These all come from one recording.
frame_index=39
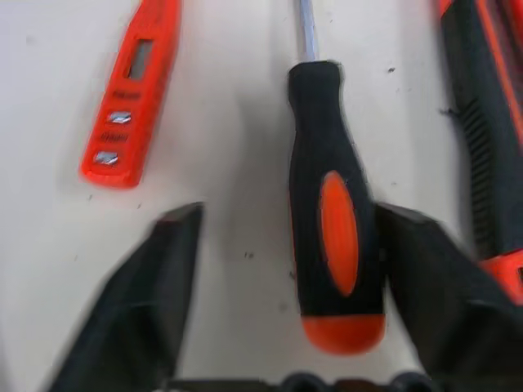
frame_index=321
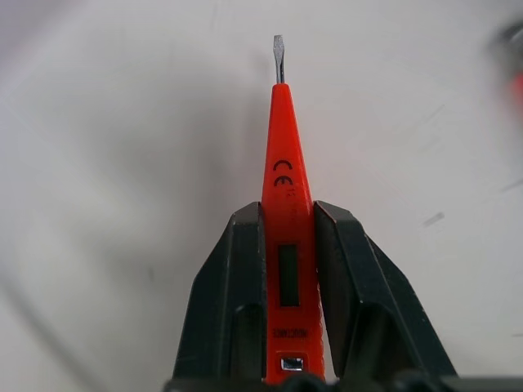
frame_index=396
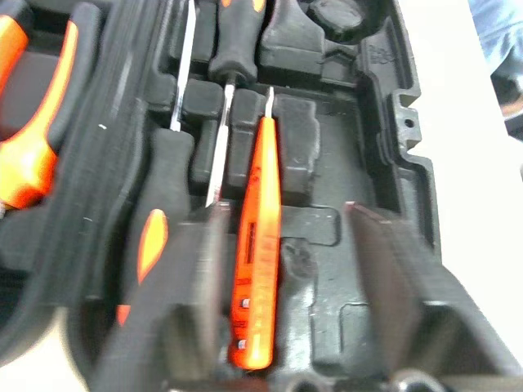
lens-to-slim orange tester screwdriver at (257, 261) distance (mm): 122
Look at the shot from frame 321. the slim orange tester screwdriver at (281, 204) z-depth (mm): 91
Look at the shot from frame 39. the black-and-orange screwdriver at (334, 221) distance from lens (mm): 86
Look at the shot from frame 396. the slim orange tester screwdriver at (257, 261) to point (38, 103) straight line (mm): 116
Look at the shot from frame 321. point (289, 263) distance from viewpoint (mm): 86
